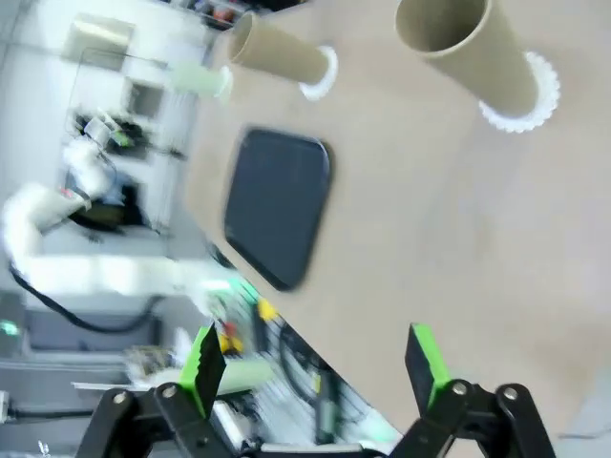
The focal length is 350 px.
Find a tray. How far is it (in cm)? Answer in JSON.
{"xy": [276, 205], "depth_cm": 63.9}
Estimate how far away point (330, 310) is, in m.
0.51
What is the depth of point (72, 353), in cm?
372.7
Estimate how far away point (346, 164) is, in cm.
50.2
